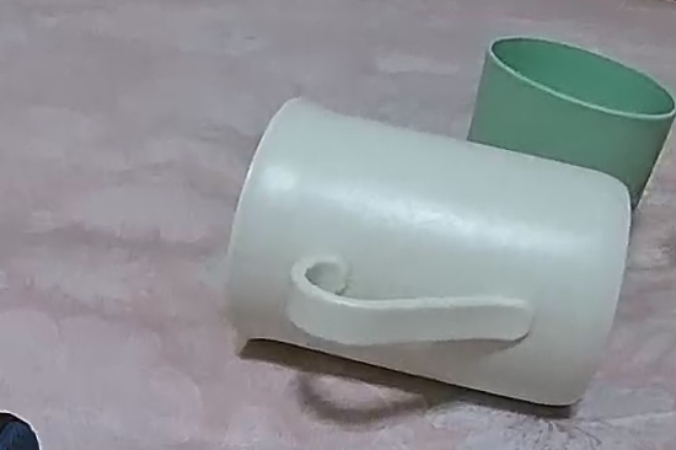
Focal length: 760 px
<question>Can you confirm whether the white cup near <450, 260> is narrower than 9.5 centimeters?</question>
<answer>Yes</answer>
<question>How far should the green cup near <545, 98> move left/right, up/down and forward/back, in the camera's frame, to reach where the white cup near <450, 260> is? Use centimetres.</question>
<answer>Left: 5.0 centimeters, down: 5.7 centimeters and back: 9.0 centimeters</answer>
